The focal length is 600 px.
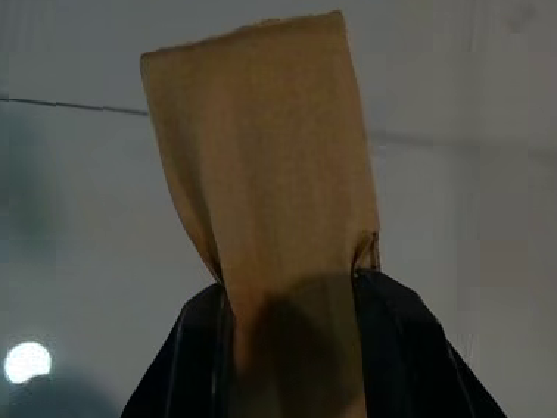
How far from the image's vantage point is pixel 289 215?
107 millimetres

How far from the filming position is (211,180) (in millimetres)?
106

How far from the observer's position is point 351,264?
11.1cm

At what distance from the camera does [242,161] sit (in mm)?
106

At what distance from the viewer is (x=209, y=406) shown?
0.077m

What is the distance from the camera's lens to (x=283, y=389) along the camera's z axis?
11.0cm

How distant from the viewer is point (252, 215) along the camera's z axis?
105mm

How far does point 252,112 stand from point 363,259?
0.034 metres

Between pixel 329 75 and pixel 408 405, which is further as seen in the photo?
pixel 329 75

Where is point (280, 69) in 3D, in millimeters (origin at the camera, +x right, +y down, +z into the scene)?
(0, -25, 107)

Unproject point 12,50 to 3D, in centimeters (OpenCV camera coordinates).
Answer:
(-35.3, -21.1, 77.4)

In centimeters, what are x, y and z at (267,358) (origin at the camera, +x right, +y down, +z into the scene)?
(-0.2, 2.7, 10.9)

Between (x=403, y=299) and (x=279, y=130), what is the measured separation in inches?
1.43

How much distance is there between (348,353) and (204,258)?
32 mm

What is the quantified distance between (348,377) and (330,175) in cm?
3.7

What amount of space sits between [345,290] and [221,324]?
0.026m

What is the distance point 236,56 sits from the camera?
0.349 feet

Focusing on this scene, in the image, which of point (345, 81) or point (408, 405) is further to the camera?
point (345, 81)

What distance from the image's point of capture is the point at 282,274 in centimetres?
10.7
